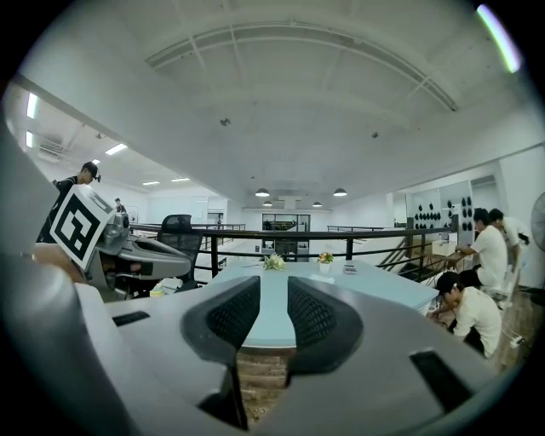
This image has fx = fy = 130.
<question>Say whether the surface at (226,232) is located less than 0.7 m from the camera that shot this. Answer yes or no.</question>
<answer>No</answer>
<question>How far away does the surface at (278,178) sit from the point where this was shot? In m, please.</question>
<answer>5.41 m</answer>
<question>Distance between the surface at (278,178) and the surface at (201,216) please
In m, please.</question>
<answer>3.72 m</answer>
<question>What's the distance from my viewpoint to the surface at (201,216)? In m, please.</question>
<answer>5.15 m</answer>
